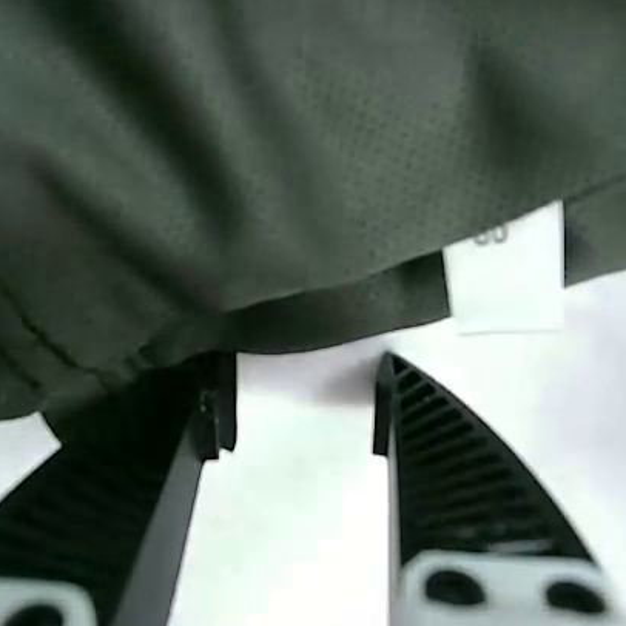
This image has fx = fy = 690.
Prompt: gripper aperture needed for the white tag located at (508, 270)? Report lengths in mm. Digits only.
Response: 18

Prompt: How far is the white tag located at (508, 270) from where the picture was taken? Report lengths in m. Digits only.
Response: 0.11

